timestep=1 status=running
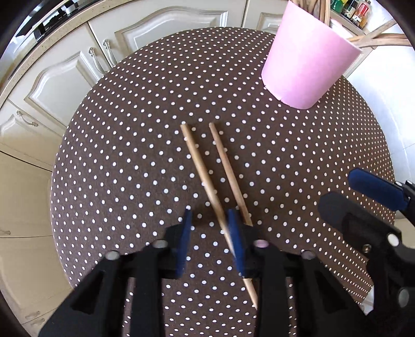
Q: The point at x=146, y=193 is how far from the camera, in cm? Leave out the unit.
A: 12.5
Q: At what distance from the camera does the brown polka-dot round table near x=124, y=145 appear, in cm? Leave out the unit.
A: 13.3
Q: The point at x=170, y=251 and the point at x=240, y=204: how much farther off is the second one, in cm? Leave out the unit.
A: 4.9
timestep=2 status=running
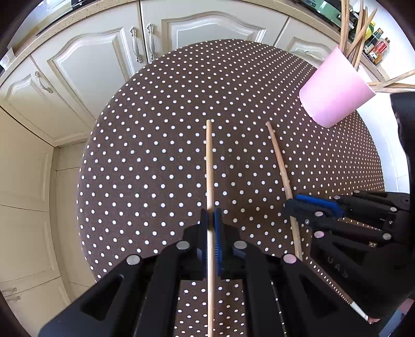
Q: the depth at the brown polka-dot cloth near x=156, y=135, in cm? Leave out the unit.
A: 14.7
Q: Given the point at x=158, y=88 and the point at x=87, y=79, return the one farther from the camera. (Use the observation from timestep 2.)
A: point at x=87, y=79
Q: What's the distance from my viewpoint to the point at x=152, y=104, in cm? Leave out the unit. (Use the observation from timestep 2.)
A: 15.4
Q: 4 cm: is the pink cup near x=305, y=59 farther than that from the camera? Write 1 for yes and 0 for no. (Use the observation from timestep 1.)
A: 1
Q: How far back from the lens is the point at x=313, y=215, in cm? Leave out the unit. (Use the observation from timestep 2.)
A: 9.5
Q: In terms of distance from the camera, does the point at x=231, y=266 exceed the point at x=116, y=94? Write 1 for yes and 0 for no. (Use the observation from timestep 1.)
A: 0
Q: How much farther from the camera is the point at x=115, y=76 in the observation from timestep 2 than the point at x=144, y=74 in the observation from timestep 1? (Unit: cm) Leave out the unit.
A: 25.0
